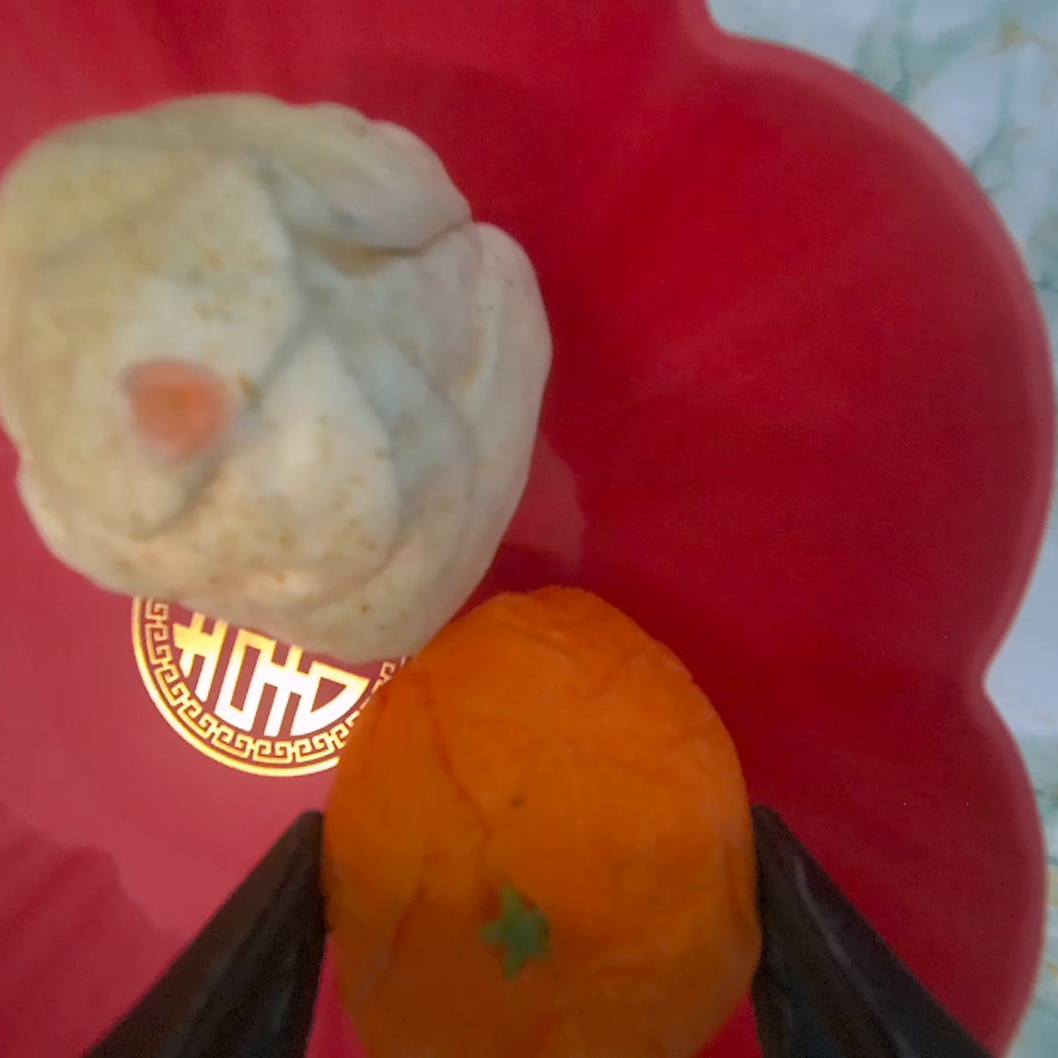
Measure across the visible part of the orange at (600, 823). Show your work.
True size ≈ 5.4 cm
Opposite edges: (326, 823), (749, 823)
Apparent size = 749 - 326 = 423 px
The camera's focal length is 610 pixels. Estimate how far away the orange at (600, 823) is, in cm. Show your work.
Distance = focal length × true size / apparent size = 610 × 5.4 / 423 = 7.8 cm
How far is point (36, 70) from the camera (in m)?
0.095
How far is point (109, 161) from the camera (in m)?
0.058
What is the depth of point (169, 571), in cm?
6.2
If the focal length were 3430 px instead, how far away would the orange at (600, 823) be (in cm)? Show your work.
Distance = focal length × true size / apparent size = 3430 × 5.4 / 423 = 43.8 cm
